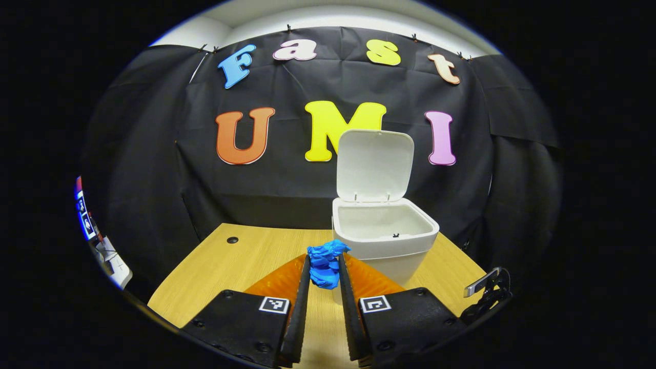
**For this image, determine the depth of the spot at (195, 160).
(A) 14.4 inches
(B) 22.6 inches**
B

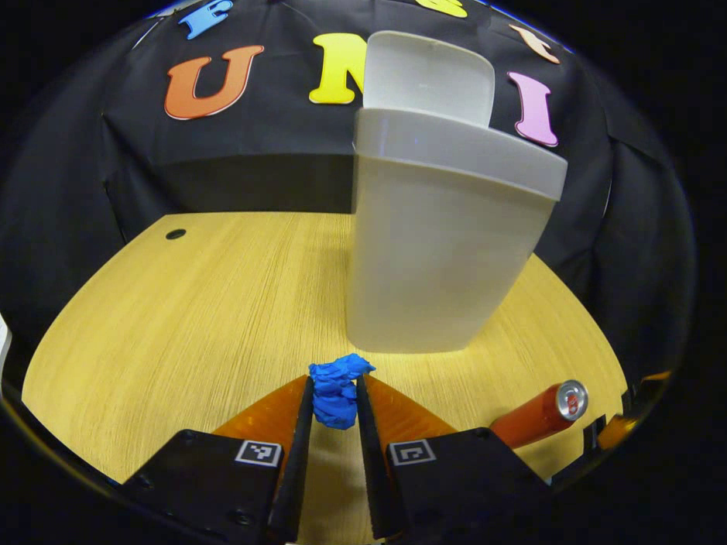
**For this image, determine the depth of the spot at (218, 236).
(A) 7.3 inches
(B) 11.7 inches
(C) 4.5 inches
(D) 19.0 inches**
D

